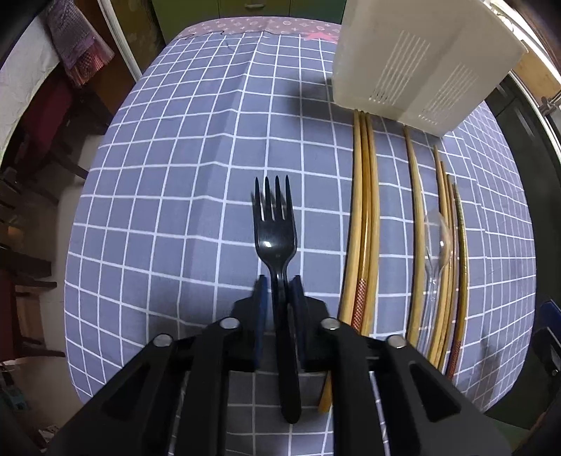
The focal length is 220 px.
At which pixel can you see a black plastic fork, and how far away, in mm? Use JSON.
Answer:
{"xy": [275, 224], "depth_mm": 134}

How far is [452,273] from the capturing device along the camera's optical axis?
0.442 ft

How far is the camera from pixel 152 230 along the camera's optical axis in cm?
13.5

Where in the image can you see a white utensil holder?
(414, 59)

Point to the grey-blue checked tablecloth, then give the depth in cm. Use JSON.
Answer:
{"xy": [168, 182], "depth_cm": 14.4}

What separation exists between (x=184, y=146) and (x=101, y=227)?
0.320ft

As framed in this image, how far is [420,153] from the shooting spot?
160 mm

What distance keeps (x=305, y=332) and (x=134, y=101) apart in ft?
0.876

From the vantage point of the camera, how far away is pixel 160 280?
12.6cm

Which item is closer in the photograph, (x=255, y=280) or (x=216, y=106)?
(x=255, y=280)

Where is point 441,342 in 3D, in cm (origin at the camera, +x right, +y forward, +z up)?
(13.3, 11.9, -9.1)

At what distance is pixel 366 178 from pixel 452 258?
104mm

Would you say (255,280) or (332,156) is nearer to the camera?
(255,280)

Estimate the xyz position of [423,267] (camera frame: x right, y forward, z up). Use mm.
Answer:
(108, 133, -28)

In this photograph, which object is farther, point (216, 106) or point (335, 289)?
point (216, 106)

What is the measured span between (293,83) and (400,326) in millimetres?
227

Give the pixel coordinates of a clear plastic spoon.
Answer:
[438,241]

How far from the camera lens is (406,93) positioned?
0.423ft

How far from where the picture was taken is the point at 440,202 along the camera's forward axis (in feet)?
0.487

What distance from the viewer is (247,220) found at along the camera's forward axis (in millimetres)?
139

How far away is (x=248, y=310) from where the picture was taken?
0.293ft
